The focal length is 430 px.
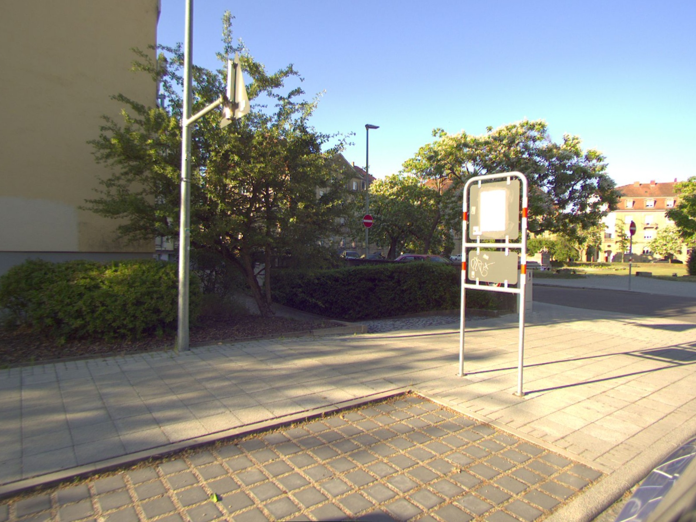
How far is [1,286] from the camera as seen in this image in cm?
571

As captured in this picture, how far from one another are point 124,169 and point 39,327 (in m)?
2.57

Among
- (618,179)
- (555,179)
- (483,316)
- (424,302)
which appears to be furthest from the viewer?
(555,179)

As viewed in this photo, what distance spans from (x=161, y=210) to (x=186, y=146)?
0.89 metres

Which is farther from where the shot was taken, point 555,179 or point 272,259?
point 555,179

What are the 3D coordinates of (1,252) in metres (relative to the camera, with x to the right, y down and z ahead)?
(-5.58, -0.13, 6.62)

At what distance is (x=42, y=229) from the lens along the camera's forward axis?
22.6ft

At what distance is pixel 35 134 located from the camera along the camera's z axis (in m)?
6.82

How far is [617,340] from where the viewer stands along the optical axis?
294 inches

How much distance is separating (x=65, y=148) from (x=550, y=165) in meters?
26.7

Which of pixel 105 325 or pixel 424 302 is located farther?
pixel 424 302

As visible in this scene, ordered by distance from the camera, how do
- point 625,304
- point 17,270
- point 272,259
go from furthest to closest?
point 625,304
point 272,259
point 17,270

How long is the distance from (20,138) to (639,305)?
51.5 feet

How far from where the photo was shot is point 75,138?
7.18 metres

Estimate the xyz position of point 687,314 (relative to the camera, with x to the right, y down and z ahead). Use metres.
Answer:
(8.48, 1.29, 11.43)

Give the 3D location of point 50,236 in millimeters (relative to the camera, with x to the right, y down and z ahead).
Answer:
(-5009, -397, 6952)

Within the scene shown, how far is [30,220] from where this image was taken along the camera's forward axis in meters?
6.82

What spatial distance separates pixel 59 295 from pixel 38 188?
277 centimetres

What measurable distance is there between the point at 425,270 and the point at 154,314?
295 inches

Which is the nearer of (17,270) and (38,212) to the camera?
(17,270)

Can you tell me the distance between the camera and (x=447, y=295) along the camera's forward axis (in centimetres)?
1120

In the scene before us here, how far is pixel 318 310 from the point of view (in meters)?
16.2

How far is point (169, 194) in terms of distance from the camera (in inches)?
242
